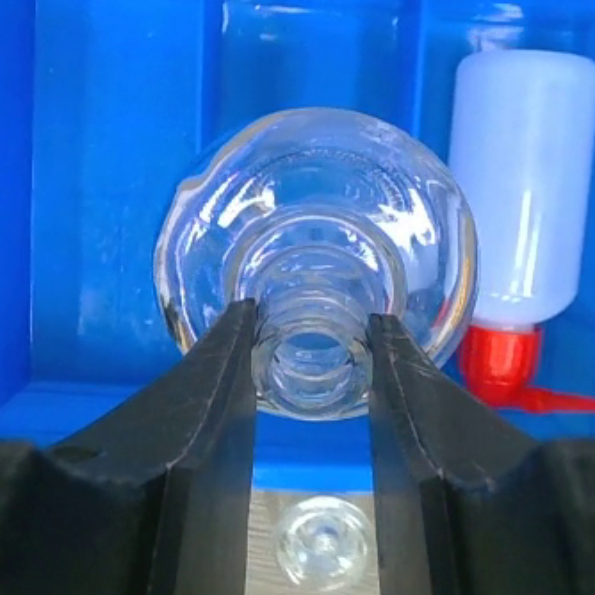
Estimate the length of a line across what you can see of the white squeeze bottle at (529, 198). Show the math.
Real size ≈ 14.4 cm
Endpoints: (522, 50), (541, 410)
Size in pixels = √((541 − 522)² + (410 − 50)²) = 361 px
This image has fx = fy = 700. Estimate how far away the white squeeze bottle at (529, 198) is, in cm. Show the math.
Distance from the camera = focal length × real size / size in pixels = 700 × 14.4 / 361 = 27.9 cm
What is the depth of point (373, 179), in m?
0.153
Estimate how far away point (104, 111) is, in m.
0.315
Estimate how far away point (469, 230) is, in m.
0.161
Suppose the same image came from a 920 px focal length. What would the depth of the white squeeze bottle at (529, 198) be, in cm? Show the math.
Distance from the camera = focal length × real size / size in pixels = 920 × 14.4 / 361 = 36.7 cm
